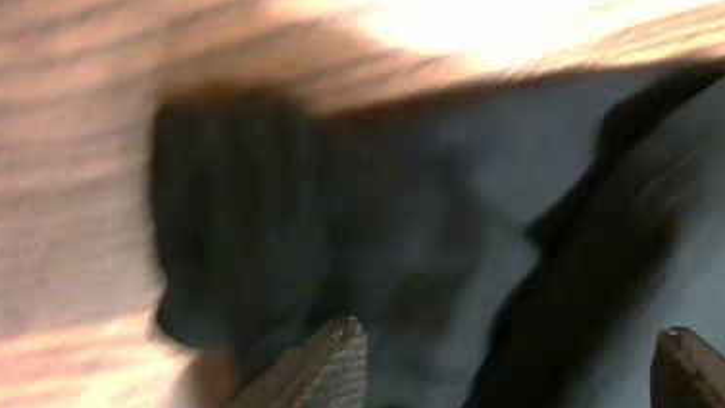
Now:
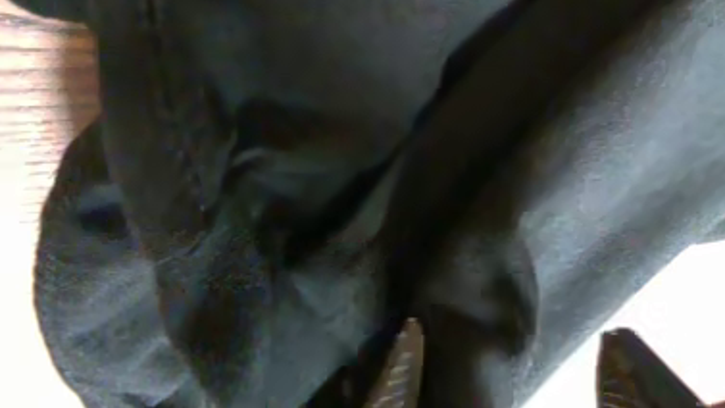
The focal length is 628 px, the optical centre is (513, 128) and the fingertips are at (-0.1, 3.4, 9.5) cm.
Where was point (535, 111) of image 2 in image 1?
[555, 372]
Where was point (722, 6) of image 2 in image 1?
[699, 256]
